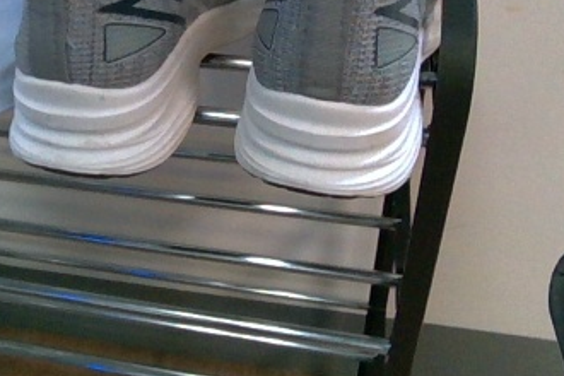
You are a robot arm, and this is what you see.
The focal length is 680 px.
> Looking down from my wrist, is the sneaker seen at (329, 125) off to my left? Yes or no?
No
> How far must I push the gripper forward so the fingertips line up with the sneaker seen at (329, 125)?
6.6in
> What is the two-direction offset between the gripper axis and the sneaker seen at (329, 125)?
1.5in right, then 2.9in down
